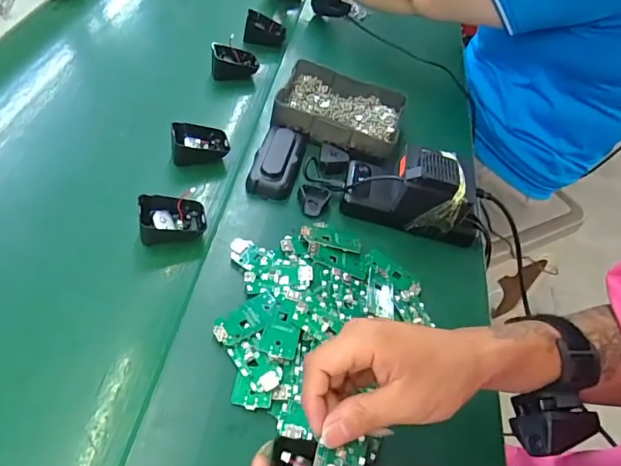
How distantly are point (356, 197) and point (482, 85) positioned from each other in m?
0.397

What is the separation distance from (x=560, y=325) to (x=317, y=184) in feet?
0.897

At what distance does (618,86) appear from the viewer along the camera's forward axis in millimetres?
677

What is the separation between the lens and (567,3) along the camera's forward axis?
62.3 cm

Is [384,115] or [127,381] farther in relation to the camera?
[384,115]

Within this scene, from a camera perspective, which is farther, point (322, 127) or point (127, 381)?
point (322, 127)

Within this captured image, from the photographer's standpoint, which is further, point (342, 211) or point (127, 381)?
point (342, 211)

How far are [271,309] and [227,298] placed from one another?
44mm

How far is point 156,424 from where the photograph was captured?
0.360m

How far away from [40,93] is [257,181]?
329 mm

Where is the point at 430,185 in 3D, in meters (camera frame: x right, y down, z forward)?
(0.121, -0.050, 0.487)

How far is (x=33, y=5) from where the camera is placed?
71.0 cm

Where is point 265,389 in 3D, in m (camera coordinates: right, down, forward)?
(-0.038, 0.127, 0.383)

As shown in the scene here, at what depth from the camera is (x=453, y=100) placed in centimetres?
77.5

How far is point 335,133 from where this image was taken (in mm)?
577

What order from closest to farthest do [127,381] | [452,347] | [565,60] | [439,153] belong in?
1. [452,347]
2. [127,381]
3. [439,153]
4. [565,60]

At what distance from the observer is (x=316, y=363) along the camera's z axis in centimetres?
29.8

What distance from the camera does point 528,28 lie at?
65.6cm

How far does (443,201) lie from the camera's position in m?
0.495

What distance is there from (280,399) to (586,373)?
0.747ft

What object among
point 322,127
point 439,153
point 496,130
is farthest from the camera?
point 496,130

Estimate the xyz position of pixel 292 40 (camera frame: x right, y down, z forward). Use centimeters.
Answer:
(-3.2, -32.4, 76.2)

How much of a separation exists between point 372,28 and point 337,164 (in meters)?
0.327
